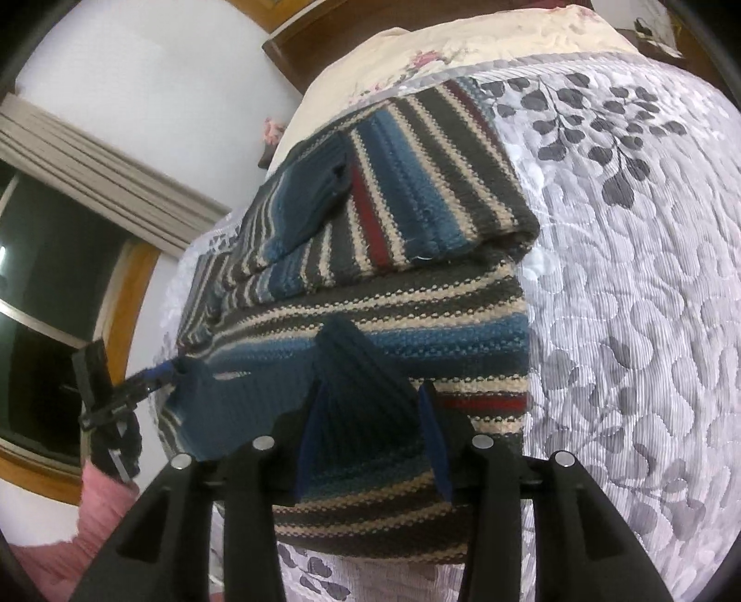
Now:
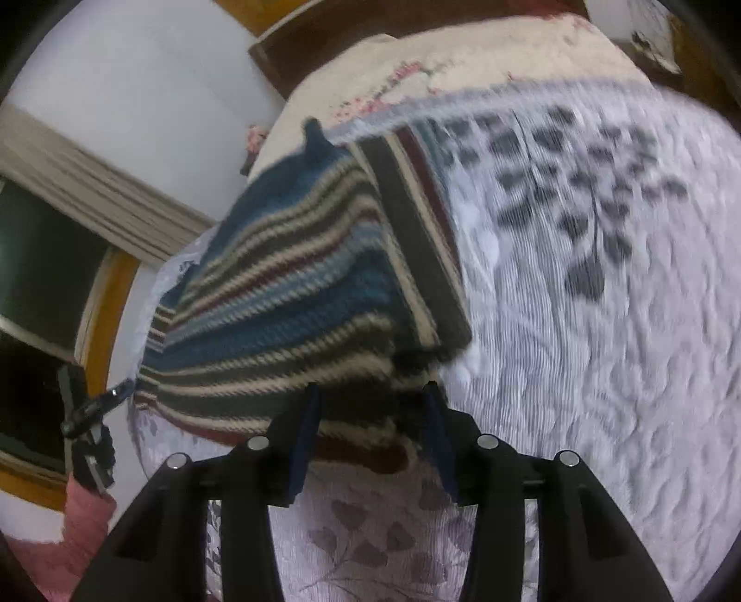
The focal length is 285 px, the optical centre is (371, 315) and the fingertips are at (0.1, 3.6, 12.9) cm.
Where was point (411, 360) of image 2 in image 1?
[487, 257]
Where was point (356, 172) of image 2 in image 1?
[414, 117]
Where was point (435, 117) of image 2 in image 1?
[474, 77]
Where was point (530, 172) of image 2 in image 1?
[559, 120]
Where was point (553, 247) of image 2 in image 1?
[589, 171]
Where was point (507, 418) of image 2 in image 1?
[577, 307]
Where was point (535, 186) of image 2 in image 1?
[565, 130]
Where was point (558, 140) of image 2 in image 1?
[578, 97]
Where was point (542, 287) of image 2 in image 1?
[585, 200]
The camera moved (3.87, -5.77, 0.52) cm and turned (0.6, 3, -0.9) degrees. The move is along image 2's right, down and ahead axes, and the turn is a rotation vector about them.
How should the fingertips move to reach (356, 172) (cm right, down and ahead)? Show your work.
Same point in image 1: (414, 117)
Lens distortion: too large to triangulate
Estimated depth ≈ 18.2 cm
Right of the camera ≈ -1.1 cm
Down from the camera ≈ -10.1 cm
Offset = (right, down, depth) - fingertips = (-1.1, -10.1, 18.2) - (0.1, 3.6, 12.9) = (-1.2, -13.7, 5.3) cm
Between the fingers? no
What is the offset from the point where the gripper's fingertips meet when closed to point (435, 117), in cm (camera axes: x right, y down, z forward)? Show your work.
Same point in image 1: (474, 77)
Lens distortion: too large to triangulate
Estimated depth ≈ 19.7 cm
Right of the camera ≈ 5.5 cm
Down from the camera ≈ -17.1 cm
Offset = (right, down, depth) - fingertips = (5.5, -17.1, 19.7) - (0.1, 3.6, 12.9) = (5.4, -20.7, 6.8) cm
Between the fingers? no
